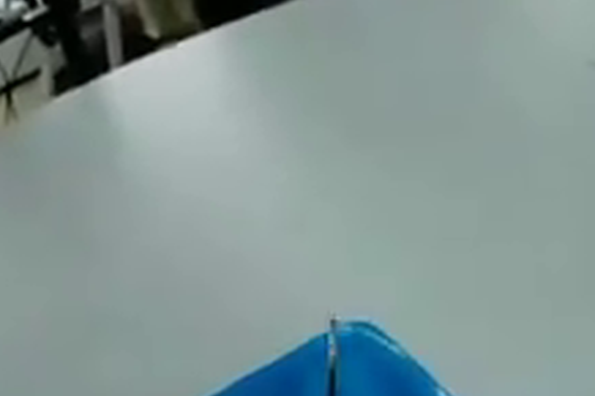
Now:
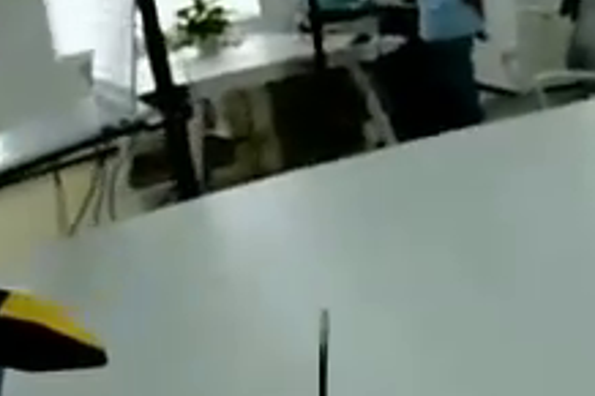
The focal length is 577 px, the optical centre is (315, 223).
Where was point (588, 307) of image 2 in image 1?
[488, 132]
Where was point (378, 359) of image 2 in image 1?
[241, 213]
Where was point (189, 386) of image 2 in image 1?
[46, 273]
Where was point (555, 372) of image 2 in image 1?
[446, 206]
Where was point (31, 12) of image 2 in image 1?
out of view
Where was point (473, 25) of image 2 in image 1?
out of view
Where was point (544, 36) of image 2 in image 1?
out of view
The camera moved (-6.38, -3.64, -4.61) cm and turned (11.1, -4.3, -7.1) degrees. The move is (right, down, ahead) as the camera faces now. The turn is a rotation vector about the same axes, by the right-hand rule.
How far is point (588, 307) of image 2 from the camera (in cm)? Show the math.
Match in image 1: (488, 132)
Lens distortion: too large to triangulate
Estimated depth ≈ 38.8 cm
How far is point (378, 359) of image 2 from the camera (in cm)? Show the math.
Match in image 1: (241, 213)
Lens distortion: small
With the camera's turn undone = (241, 213) rotated by (-11.1, 4.3, 7.1) degrees = (279, 319)
Shift in x = 279 - 378 = -99 px
Pixels from centre = 279 - 315 = -36 px
Depth = (focal length · move right - pixels from centre · move ahead) / shift = (577 · (-6.38) - (-36) · (-4.61)) / (-99) = (-3681.26 - 165.96) / (-99) = -3847.22 / (-99) = 38.9 cm
